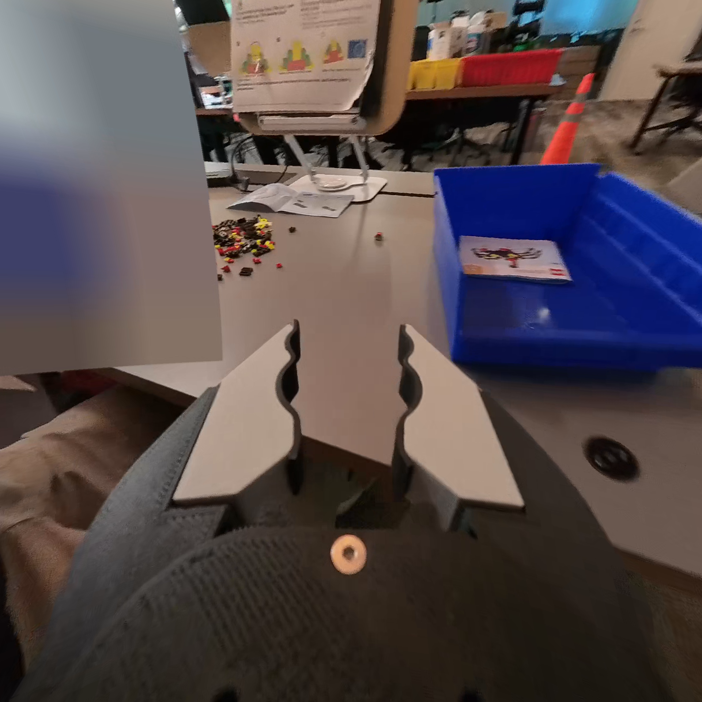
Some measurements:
lens-to-spot at pixel (615, 144) distance:
335.3 centimeters
camera-to-booklet at (513, 262) distance:
40.1 centimeters
real distance the glossy blue plastic bin at (569, 342) to the booklet at (513, 262):
20.6 centimeters
the spot at pixel (429, 131) distance from viewpoint:
210.2 centimeters
the glossy blue plastic bin at (569, 342) camera distance:
23.5 centimeters
